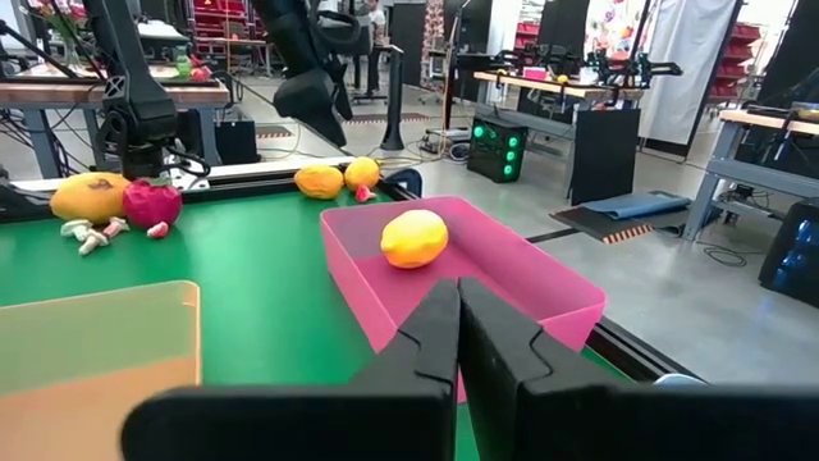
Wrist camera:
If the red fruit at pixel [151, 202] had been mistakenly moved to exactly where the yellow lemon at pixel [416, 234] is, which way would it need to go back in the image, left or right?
left
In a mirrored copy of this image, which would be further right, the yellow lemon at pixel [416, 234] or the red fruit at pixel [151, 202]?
the red fruit
